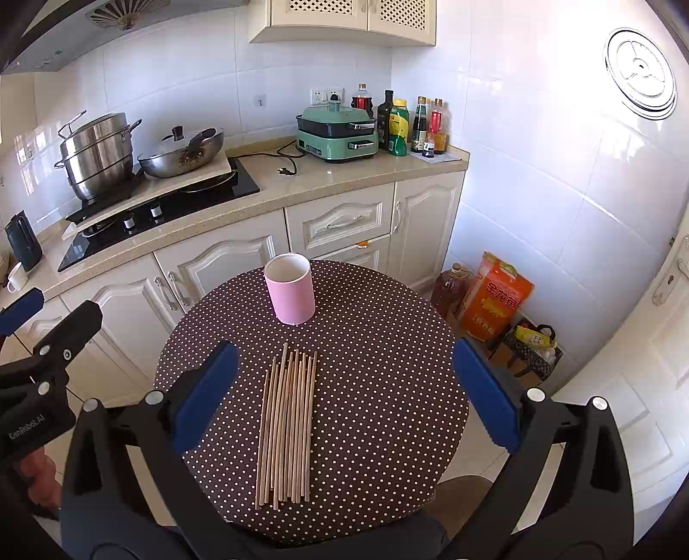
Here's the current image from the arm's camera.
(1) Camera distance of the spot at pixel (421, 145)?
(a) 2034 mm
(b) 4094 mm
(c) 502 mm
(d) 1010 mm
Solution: d
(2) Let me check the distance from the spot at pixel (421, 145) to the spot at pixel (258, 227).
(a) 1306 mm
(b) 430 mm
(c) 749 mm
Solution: c
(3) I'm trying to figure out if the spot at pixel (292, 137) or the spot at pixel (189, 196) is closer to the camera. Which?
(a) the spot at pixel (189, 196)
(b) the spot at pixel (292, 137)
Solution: a
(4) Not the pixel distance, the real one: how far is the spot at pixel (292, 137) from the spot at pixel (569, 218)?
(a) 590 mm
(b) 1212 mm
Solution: b
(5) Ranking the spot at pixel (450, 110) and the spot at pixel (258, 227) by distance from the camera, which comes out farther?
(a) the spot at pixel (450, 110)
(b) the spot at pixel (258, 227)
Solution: a
